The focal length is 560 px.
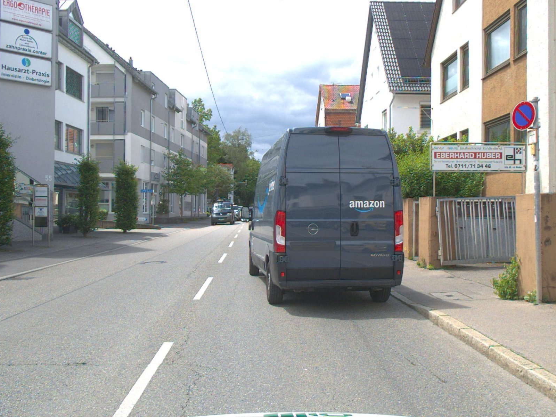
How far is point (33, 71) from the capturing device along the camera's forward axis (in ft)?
72.9

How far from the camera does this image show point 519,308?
25.7ft

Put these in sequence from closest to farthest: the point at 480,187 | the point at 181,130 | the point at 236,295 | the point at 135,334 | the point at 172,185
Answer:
the point at 135,334 < the point at 236,295 < the point at 480,187 < the point at 172,185 < the point at 181,130

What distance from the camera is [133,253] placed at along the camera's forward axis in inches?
762

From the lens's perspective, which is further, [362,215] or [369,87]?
[369,87]

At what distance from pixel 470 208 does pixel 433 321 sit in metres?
7.45

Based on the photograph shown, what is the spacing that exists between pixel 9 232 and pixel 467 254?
14.7 m

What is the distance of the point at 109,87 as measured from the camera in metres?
44.8

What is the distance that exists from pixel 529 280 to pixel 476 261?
4.96 meters

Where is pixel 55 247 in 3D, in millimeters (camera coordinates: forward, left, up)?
(20608, 8166, -1360)

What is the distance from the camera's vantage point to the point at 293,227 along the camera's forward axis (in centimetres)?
814

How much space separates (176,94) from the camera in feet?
194

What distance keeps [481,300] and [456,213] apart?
5.02m

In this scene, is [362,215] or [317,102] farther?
[317,102]

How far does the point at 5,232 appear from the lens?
18.8m

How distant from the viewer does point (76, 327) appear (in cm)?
738

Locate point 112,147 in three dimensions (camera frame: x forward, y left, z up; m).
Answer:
(46.16, 13.62, 4.79)

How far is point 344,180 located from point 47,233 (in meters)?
17.9

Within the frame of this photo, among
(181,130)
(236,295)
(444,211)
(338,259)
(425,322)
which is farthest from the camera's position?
(181,130)

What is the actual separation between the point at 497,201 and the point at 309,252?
25.4 ft

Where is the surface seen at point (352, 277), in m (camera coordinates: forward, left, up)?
(8.25, -1.09, -0.97)

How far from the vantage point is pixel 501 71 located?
16554 mm

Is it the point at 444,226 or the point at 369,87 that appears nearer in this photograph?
the point at 444,226
